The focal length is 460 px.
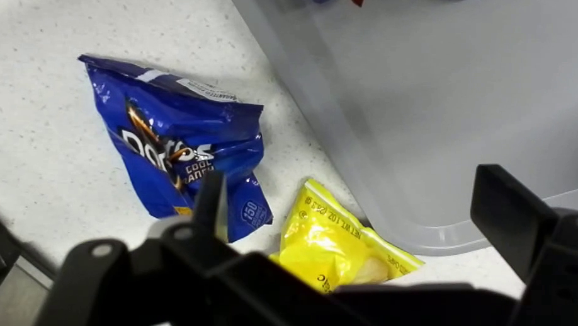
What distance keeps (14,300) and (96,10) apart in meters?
0.27

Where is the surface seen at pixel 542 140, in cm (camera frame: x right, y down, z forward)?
(17.6, -1.6, 33.1)

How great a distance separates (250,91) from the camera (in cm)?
30.9

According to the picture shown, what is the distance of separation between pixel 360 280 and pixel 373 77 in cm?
16.3

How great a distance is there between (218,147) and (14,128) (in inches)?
6.55

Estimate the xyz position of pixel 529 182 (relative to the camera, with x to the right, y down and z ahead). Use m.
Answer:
(0.180, 0.014, 0.359)

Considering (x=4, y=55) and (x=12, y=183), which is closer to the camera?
(x=4, y=55)

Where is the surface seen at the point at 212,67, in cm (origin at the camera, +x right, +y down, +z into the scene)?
(-5.1, -6.3, 29.7)

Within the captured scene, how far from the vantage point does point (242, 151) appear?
30.4 centimetres

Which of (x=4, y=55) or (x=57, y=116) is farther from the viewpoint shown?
(x=57, y=116)

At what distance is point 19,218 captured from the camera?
1.317ft

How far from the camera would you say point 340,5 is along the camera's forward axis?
0.869 ft

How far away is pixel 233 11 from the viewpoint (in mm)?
271

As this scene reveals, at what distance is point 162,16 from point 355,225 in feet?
0.70

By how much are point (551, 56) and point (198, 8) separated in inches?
8.58

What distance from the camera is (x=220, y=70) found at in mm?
299

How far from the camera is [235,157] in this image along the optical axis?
0.30m

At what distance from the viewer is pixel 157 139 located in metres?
0.26

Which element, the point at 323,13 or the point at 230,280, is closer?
the point at 230,280

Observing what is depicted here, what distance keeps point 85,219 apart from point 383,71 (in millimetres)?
283

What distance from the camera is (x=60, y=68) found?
0.30 meters

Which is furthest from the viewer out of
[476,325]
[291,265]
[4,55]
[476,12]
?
[291,265]

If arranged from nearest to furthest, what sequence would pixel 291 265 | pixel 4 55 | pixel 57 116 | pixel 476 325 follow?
pixel 476 325 < pixel 4 55 < pixel 57 116 < pixel 291 265
